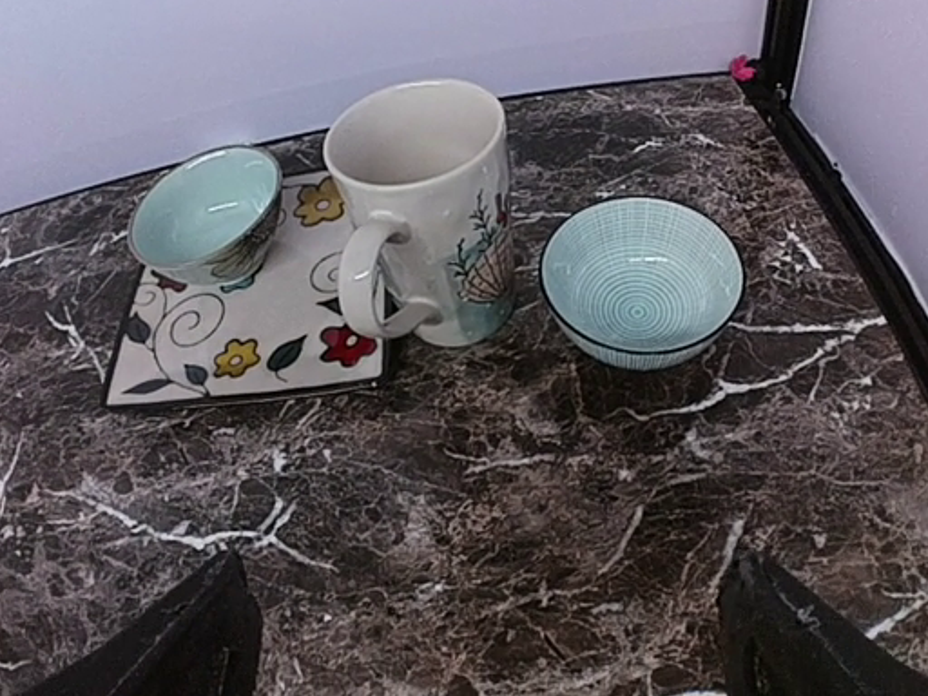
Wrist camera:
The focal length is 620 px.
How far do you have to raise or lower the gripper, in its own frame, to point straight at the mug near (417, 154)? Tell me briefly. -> About 0.002m up.
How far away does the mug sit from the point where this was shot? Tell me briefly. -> 0.344m, roughly.
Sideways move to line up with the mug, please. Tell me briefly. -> Looks like 0.042m to the left.
